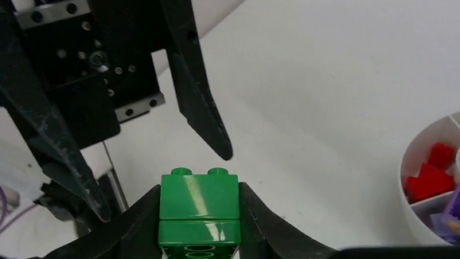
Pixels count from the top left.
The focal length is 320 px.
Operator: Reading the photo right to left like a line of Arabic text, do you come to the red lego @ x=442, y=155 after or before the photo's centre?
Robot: before
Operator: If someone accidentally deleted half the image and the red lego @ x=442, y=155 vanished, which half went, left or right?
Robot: right
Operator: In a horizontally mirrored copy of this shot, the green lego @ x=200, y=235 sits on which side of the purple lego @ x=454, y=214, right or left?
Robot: right
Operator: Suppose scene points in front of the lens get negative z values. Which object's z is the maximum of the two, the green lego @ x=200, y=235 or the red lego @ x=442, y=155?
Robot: the green lego
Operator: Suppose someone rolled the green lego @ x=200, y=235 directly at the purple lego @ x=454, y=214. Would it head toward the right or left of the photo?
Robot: right
